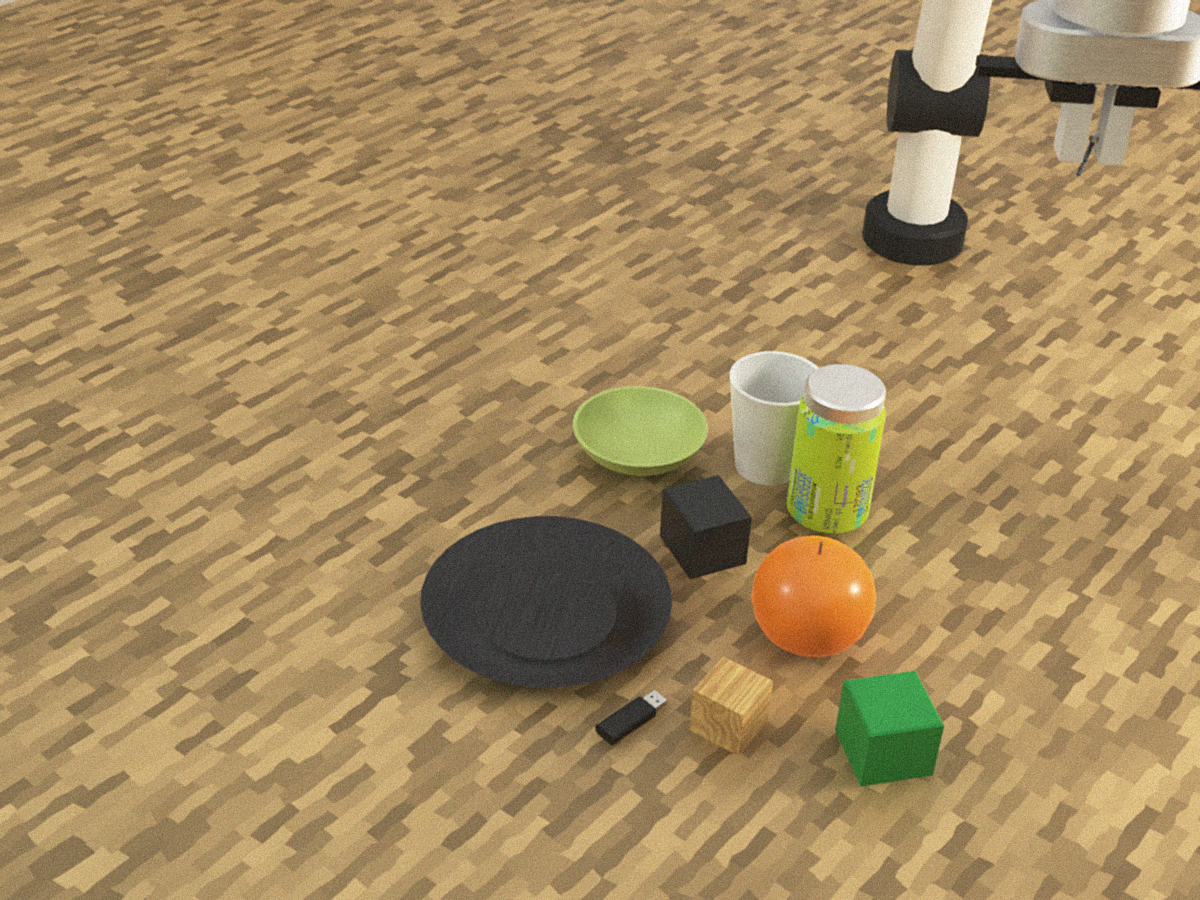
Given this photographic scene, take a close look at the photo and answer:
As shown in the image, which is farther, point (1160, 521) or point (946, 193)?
point (946, 193)

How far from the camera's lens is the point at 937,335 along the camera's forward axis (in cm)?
138.7

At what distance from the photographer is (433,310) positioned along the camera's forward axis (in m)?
1.397

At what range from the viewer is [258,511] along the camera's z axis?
3.835 feet

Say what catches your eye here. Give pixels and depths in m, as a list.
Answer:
- cube [730,705]: 0.975 m
- bowl [640,430]: 1.256 m

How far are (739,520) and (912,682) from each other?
0.185m

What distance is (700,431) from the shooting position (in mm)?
1227

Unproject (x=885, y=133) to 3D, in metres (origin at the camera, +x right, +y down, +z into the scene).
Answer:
(0.311, -0.344, 1.707)

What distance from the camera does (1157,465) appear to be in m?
1.245

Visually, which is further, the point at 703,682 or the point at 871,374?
the point at 871,374

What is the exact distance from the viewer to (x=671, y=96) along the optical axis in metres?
1.767

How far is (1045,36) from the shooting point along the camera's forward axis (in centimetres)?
81.0

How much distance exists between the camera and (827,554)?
3.386 ft

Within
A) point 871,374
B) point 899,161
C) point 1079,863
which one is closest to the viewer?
point 1079,863

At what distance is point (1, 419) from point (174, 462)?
15.7cm

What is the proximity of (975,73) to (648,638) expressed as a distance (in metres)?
0.644

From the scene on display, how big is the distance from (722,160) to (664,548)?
0.628 metres

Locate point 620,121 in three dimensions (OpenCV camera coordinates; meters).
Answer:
(0.022, -0.359, 1.712)
